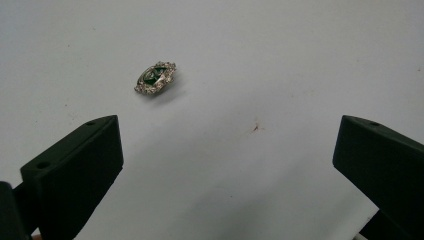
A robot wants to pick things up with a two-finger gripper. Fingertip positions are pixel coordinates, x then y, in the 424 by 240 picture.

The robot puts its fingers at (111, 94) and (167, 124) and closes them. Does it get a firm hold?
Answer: No

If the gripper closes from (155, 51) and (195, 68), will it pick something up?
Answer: No

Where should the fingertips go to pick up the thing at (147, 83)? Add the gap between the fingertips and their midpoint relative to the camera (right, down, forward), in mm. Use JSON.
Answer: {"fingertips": [[123, 97], [190, 66]], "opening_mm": 59, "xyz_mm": [-45, -32, 178]}

